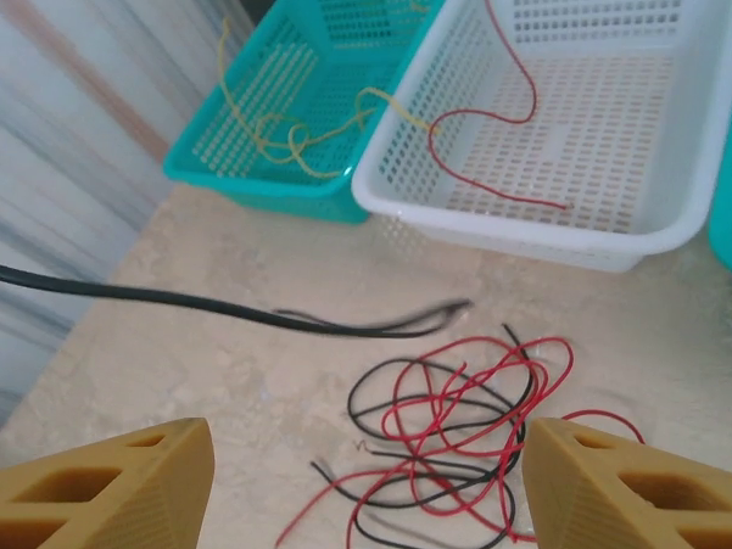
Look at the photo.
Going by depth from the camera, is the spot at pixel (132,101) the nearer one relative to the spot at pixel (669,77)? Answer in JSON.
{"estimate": false}
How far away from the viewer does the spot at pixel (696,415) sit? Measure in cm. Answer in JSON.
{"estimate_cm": 33.4}
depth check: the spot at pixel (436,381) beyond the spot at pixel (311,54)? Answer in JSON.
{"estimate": false}
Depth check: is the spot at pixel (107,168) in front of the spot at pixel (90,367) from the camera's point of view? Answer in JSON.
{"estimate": false}
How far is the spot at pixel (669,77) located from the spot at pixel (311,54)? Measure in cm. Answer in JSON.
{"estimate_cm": 46.3}
